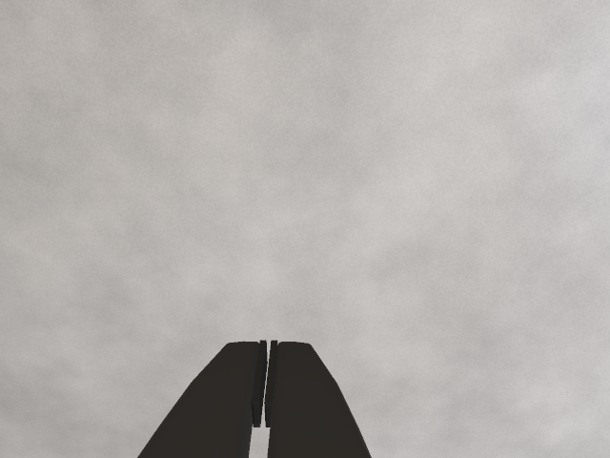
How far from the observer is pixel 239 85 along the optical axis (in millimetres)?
192

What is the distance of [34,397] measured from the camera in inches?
10.90

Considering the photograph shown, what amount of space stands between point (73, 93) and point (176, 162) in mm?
44

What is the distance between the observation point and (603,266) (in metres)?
0.225

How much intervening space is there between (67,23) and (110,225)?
0.080 metres

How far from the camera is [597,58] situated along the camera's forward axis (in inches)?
7.19

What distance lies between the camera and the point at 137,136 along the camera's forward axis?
0.204 metres

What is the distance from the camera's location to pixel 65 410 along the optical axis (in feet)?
0.923

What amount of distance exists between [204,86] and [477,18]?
0.098m

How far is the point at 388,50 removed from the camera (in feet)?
0.604

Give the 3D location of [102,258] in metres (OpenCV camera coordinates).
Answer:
(-0.088, 0.013, 0.232)

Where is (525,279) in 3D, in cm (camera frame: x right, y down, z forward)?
(9.6, 2.2, 22.9)

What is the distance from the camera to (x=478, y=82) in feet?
0.618

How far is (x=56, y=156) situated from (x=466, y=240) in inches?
6.65

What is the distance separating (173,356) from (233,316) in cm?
4.0

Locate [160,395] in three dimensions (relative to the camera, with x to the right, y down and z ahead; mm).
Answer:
(-74, 86, 273)

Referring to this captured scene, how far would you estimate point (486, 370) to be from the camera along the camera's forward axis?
25.7 centimetres
